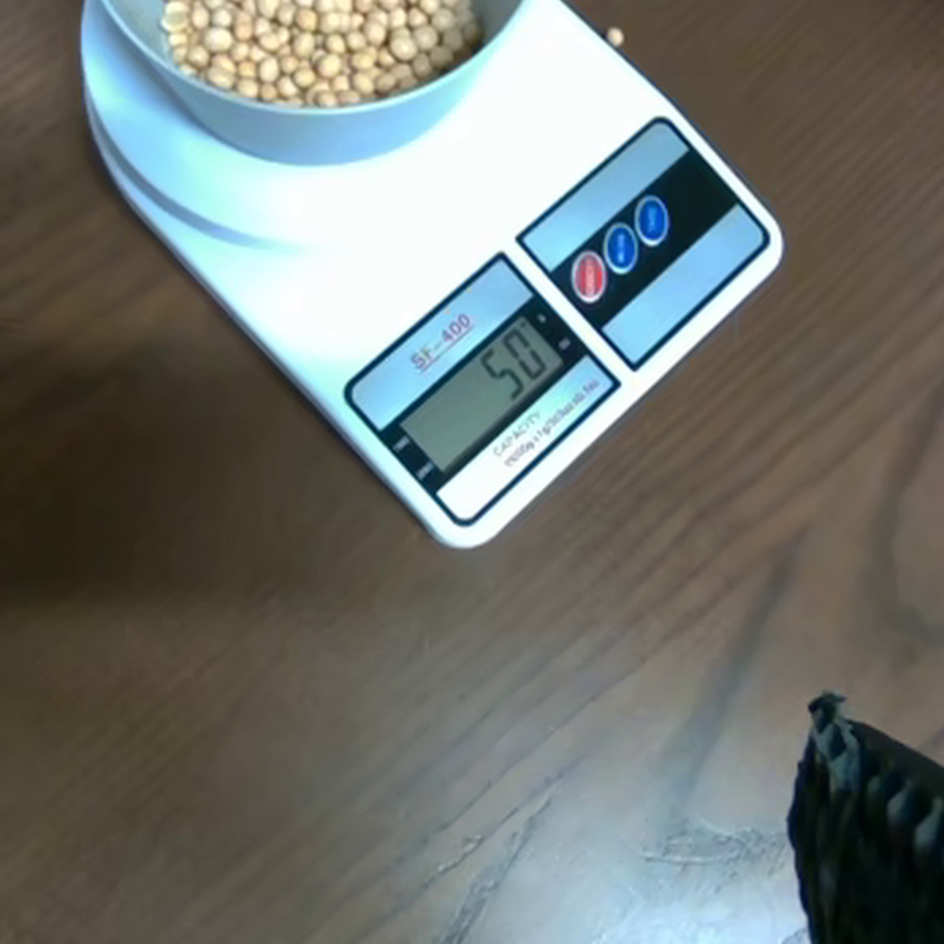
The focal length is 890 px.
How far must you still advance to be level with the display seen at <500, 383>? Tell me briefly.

The display seen at <500, 383>: 17.9 centimetres.

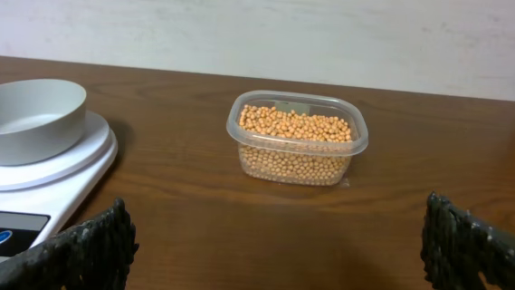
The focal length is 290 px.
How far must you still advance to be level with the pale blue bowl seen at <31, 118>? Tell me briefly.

The pale blue bowl seen at <31, 118>: 24.3 centimetres.

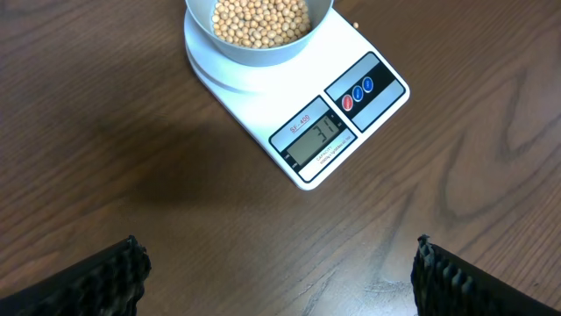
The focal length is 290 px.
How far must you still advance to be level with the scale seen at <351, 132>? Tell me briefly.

The scale seen at <351, 132>: 18.5 centimetres.

